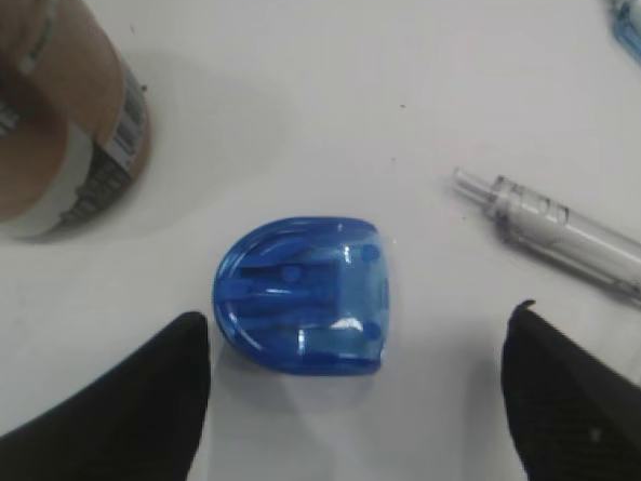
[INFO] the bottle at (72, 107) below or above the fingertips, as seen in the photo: above
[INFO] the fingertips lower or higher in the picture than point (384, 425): higher
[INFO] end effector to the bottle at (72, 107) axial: 0.011 m
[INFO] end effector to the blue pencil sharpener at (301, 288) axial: 0.008 m
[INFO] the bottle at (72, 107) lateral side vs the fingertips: left
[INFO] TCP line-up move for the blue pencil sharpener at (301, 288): left: 0.013 m, up: 0.011 m
